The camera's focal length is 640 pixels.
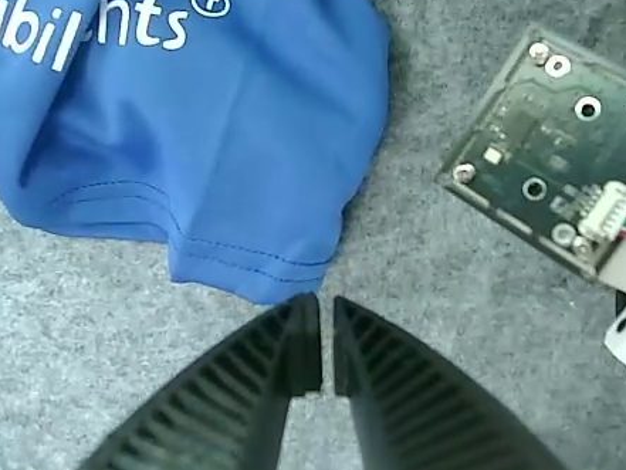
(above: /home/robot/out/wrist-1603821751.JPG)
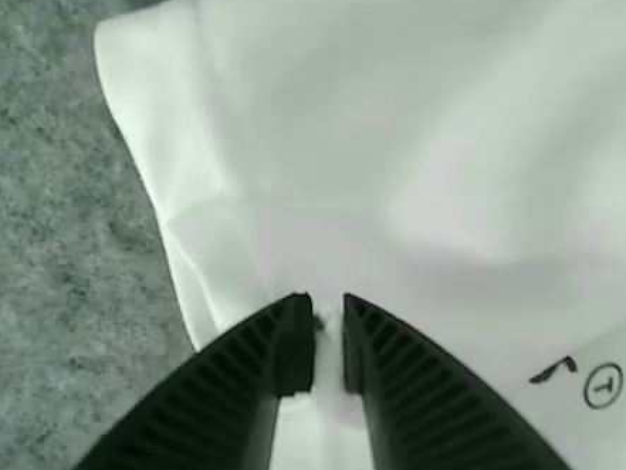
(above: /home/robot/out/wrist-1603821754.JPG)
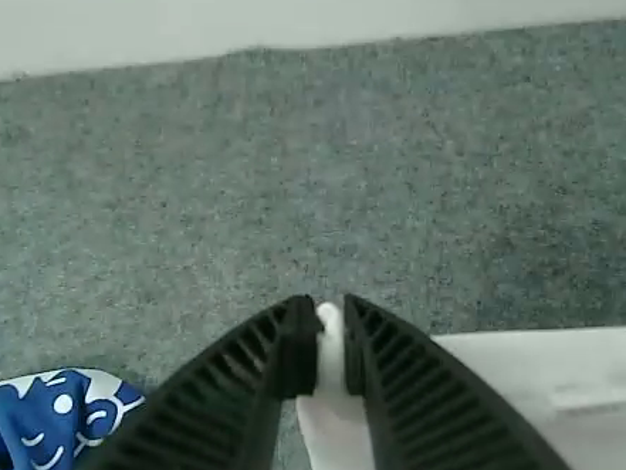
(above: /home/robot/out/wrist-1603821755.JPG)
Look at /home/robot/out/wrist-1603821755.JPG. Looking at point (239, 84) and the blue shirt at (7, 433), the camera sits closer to the blue shirt at (7, 433).
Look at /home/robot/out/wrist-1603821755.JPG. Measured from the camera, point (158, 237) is 0.43 m away.
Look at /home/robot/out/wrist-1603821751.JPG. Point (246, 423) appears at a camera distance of 0.10 m.
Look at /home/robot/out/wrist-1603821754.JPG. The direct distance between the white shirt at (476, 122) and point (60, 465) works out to 0.15 m.
